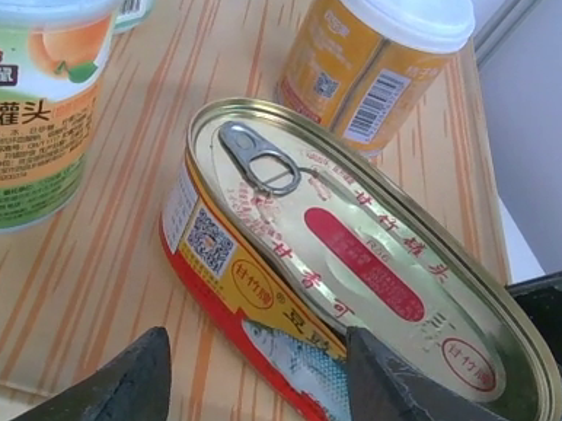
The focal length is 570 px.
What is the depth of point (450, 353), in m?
0.171
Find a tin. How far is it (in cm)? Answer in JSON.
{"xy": [287, 236], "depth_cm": 17.4}
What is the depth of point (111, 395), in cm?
9.7
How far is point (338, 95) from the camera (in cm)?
24.7
